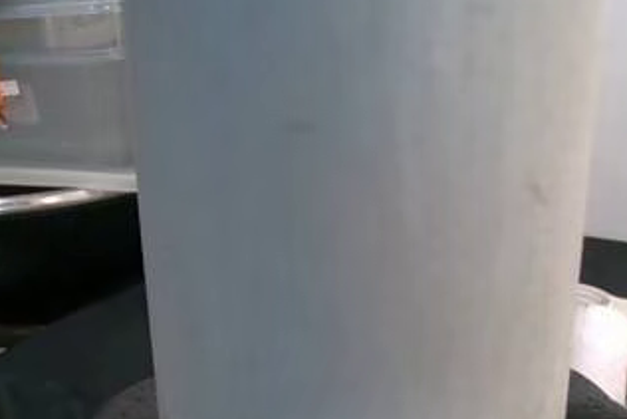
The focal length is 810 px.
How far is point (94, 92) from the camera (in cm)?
56.8
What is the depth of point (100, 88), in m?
0.57
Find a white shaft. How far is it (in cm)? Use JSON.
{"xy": [362, 16], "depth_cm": 5.0}
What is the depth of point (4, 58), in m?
0.58
